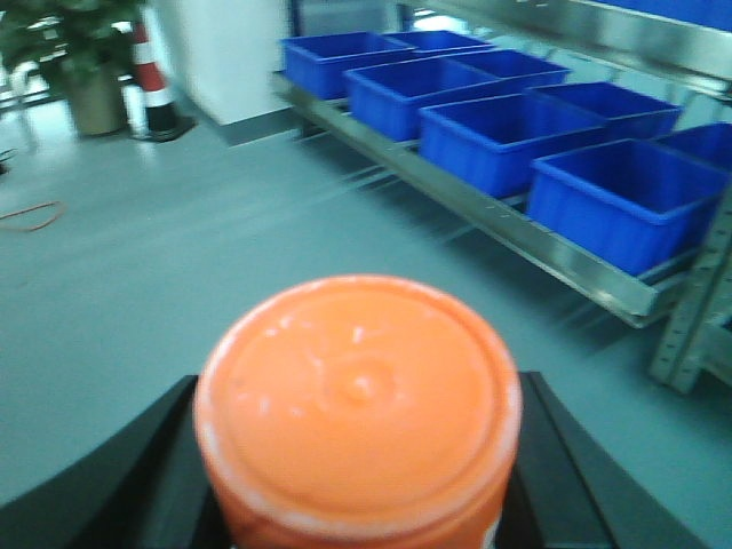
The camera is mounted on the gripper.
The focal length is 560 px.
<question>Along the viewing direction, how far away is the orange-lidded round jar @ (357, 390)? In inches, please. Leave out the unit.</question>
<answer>3.6</answer>
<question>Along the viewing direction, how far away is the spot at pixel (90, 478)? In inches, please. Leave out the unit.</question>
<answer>3.3</answer>
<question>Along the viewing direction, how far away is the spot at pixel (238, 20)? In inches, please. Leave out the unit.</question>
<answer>95.9</answer>
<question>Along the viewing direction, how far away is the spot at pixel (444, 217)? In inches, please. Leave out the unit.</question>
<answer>81.2</answer>
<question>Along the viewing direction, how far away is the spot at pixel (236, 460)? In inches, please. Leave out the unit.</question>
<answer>3.3</answer>
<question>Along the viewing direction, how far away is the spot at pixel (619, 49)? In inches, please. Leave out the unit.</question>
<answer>46.2</answer>
